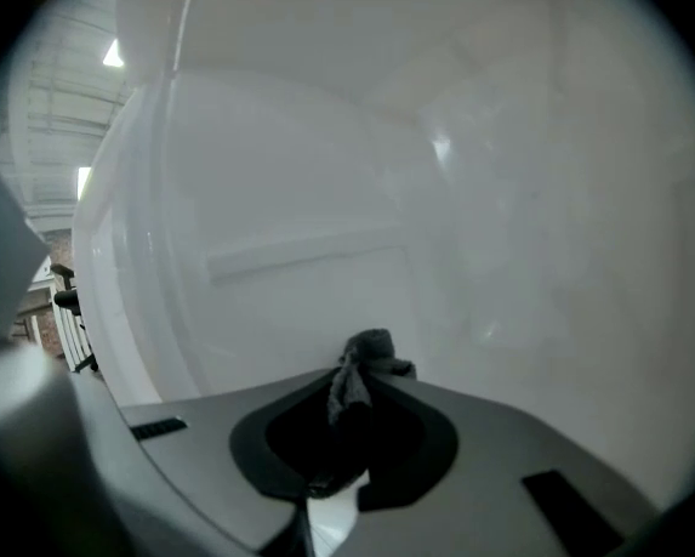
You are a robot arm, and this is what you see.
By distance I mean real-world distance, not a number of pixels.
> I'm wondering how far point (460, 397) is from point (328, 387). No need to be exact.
6 centimetres
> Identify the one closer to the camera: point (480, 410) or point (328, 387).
Point (480, 410)
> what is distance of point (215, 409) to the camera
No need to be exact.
5 centimetres
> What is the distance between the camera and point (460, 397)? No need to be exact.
6 centimetres
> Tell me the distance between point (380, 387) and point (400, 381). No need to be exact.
1 centimetre
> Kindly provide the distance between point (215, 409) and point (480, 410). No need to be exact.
10 centimetres
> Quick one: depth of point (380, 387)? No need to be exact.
8 centimetres
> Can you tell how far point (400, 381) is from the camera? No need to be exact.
8 centimetres
